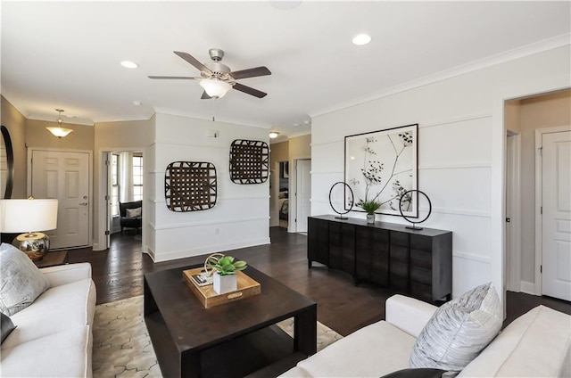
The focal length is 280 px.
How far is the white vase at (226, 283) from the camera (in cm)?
210.7
